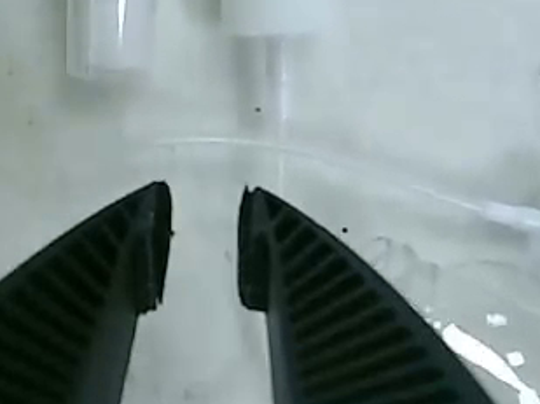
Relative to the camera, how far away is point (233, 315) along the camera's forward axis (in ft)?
0.606

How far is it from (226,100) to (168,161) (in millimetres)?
19

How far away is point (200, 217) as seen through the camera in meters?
0.178

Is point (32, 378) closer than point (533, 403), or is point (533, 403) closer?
point (32, 378)

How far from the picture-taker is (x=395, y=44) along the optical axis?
0.548ft

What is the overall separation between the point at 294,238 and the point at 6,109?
80 mm

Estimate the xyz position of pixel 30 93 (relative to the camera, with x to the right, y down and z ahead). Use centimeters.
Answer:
(-5.2, -2.4, 16.8)

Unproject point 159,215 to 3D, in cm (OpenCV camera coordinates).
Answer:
(-1.8, 0.2, 13.1)

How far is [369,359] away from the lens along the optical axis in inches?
3.90

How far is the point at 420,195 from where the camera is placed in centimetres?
17.7

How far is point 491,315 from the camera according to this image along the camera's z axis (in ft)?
0.605

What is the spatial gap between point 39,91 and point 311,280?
3.36 inches

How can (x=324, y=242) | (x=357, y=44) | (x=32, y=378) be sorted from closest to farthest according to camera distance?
(x=32, y=378) → (x=324, y=242) → (x=357, y=44)

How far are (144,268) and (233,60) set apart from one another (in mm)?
61

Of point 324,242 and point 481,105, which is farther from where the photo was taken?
point 481,105

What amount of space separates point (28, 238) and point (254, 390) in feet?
0.208

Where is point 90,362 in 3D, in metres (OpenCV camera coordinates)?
(-0.022, 0.020, 0.099)

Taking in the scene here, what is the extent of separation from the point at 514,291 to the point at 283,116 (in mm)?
65

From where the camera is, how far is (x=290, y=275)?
11.7cm

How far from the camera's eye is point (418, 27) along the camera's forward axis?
6.54 inches

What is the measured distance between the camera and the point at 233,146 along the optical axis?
0.567ft

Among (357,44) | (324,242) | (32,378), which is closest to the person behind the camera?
(32,378)

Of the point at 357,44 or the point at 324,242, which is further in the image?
the point at 357,44
